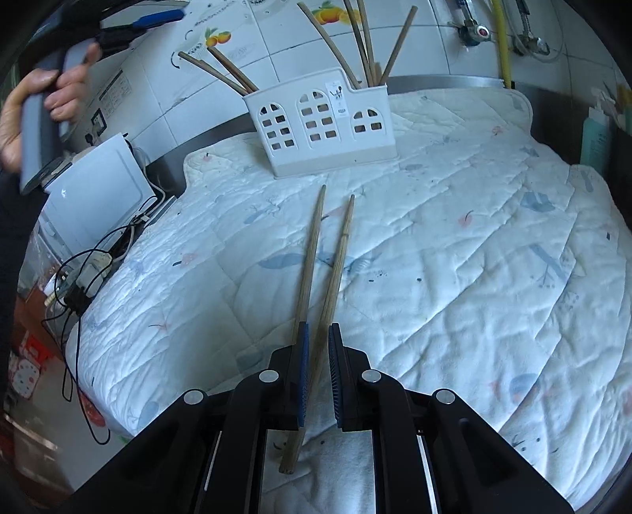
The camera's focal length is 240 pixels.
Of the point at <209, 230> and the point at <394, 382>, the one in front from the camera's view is the point at <394, 382>.
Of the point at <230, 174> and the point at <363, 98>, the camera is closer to the point at <363, 98>.
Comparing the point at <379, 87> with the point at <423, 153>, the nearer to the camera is the point at <379, 87>.
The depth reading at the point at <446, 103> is 31.0 cm.
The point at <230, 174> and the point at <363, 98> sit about 33.3 cm from each other.
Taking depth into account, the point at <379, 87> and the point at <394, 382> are 31.5 cm apart.
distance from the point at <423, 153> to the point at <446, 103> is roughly 14.7 cm
